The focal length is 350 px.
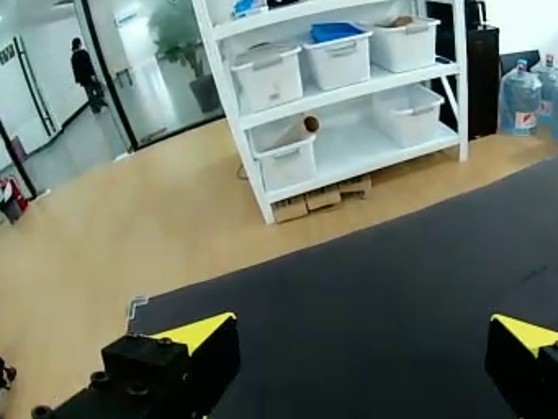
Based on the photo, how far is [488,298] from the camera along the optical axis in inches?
12.88

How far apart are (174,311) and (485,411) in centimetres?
39.7

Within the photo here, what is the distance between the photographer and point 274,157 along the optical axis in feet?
5.17

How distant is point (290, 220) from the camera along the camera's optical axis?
1.72m

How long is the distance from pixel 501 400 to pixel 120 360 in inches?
12.72

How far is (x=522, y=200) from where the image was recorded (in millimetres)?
421

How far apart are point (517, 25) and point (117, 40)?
318.9 cm

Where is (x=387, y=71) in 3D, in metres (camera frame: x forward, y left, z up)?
(1.450, -0.480, 0.646)

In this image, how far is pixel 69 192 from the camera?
2862mm

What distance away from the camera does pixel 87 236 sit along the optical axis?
2.15 m

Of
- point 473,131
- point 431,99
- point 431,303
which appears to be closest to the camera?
point 431,303

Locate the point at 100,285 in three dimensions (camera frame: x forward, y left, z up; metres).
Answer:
(1.713, 1.017, -0.419)

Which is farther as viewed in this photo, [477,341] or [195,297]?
[195,297]

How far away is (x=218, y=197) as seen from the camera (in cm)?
206.6

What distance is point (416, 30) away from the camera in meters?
1.29

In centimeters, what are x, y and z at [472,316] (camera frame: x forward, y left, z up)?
(32.0, -20.4, -12.1)

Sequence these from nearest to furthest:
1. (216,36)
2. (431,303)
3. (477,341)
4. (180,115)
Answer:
1. (477,341)
2. (431,303)
3. (216,36)
4. (180,115)

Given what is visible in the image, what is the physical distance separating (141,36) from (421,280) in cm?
300.3

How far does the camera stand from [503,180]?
18.38 inches

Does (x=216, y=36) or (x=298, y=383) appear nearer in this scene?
(x=298, y=383)

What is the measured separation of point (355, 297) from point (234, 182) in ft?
5.97

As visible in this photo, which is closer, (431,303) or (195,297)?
(431,303)

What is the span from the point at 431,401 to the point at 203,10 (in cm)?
138.5
